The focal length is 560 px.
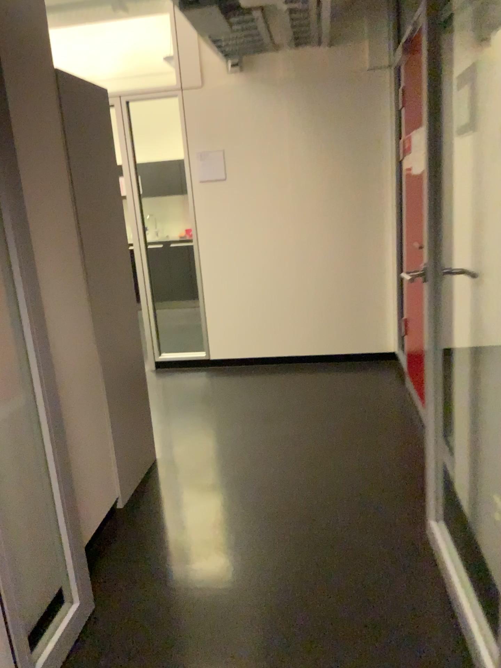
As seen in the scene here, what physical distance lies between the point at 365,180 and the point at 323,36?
1008mm

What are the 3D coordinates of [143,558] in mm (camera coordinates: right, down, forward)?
(-414, 907, 2184)

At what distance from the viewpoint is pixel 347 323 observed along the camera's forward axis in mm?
4387

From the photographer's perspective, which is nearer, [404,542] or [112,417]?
[404,542]

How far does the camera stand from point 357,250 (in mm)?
4242

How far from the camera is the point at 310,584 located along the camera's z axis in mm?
1967

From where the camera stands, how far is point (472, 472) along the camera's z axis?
2.02 m

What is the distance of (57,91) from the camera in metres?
2.23

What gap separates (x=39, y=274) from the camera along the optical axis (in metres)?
1.85

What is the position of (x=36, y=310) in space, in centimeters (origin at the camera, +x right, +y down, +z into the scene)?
(-64, -5, 167)

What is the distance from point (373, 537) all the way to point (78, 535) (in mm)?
1117

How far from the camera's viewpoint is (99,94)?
252 cm

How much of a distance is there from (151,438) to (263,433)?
2.16ft

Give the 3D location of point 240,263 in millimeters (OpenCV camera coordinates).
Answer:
(-73, -495, 4375)

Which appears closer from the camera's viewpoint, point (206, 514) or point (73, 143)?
point (73, 143)

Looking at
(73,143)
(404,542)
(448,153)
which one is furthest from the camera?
(73,143)

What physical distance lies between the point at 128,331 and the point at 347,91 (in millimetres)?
2472

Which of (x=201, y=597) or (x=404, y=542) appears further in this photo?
(x=404, y=542)

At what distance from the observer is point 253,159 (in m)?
4.18

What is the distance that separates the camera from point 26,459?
1.78 m

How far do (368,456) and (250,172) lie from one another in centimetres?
235

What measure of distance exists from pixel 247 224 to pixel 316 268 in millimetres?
625

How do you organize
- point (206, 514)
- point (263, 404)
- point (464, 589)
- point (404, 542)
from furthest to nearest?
point (263, 404) > point (206, 514) > point (404, 542) > point (464, 589)
